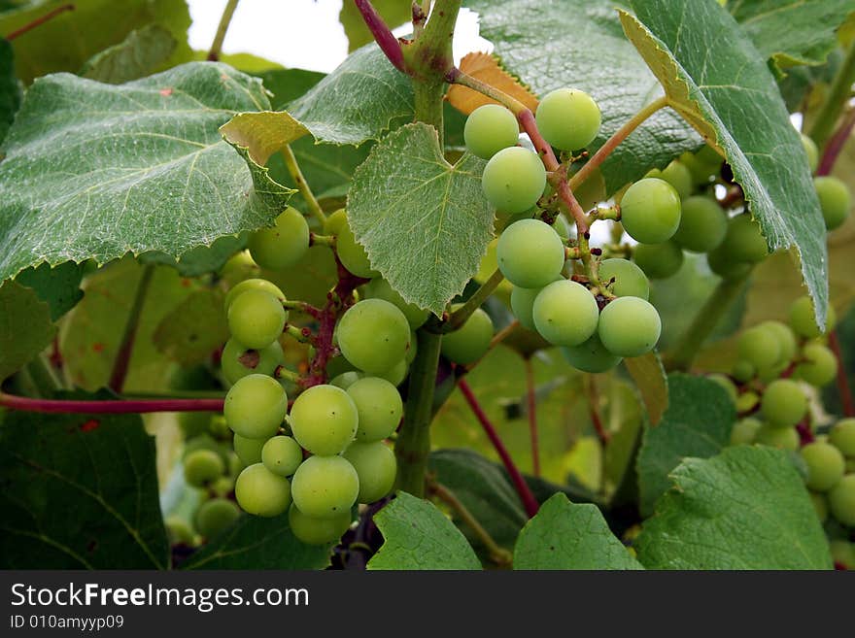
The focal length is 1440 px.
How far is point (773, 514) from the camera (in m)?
0.371
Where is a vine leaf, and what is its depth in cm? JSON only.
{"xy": [420, 217], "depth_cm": 31.4}
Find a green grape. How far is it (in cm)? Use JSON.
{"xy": [373, 335], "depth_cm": 32.3}
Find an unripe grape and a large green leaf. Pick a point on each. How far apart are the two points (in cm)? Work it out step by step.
Unripe grape: at (530, 253), depth: about 29.9 cm
Large green leaf: at (735, 516), depth: about 36.6 cm
Difference across the image: about 8.5 cm
Depth difference = 36.6 - 29.9 = 6.7 cm
Distance = sqrt(difference across the image^2 + depth difference^2) = sqrt(8.5^2 + 6.7^2) = 10.8 cm
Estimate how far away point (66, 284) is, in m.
0.373
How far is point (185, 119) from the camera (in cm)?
35.5
